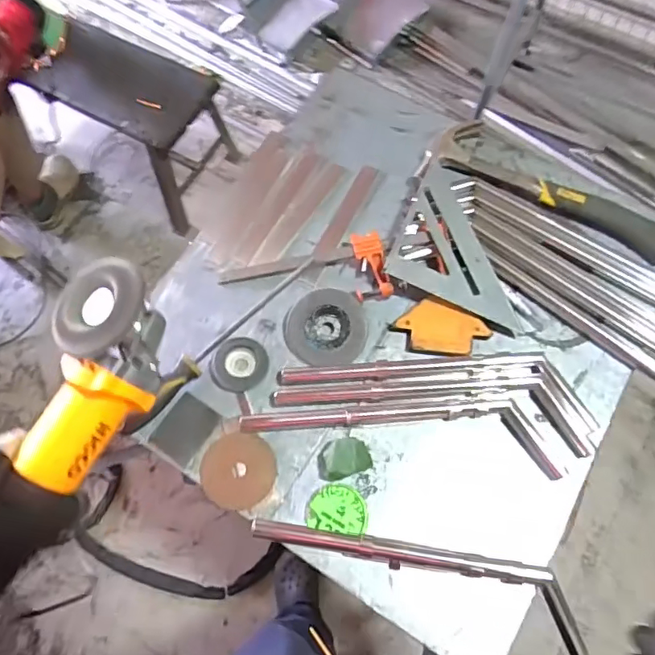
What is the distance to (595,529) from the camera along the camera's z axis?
140.8cm

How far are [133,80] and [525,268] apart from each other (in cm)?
125.1

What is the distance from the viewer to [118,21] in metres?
2.280

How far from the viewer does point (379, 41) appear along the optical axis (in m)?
2.026

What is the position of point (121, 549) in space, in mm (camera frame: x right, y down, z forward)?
(-538, 580, 1376)

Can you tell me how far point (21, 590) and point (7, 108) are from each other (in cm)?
129.0

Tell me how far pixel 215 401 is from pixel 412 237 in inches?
12.45

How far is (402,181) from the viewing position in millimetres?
725

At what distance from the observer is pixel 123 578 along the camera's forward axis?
1.350 m

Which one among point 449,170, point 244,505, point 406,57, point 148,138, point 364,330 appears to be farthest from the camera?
point 406,57

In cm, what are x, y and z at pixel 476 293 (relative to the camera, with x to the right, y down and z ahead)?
(17.9, -4.1, 63.4)

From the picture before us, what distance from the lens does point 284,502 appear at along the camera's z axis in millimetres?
579

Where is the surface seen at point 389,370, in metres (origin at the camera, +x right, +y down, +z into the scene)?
(0.073, 0.050, 0.616)

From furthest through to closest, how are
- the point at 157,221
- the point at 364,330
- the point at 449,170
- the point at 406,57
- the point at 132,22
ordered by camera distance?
1. the point at 132,22
2. the point at 406,57
3. the point at 157,221
4. the point at 449,170
5. the point at 364,330

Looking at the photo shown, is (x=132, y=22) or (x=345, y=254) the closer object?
(x=345, y=254)

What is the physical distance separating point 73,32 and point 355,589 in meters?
1.609

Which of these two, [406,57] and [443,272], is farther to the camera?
[406,57]

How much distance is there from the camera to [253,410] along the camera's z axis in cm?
61.5

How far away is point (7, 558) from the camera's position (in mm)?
402

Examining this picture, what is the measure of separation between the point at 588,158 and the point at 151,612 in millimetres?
1932

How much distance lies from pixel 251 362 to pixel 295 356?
54mm

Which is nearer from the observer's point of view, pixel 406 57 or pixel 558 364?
pixel 558 364

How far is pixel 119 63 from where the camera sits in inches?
57.27
